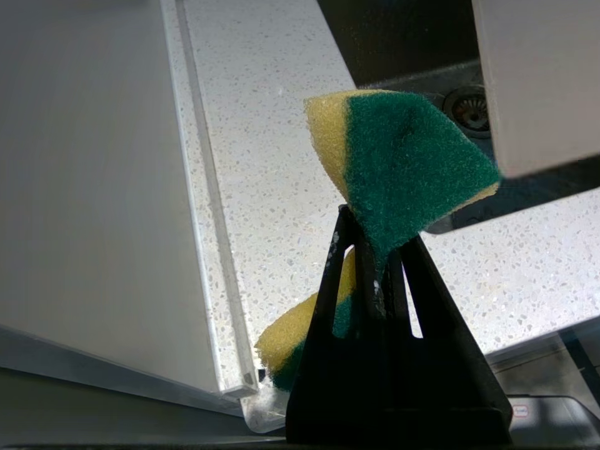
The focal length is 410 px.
- the spot at pixel column 387, row 81 vs the spot at pixel column 249, row 333 depth delta: 40.0 cm.
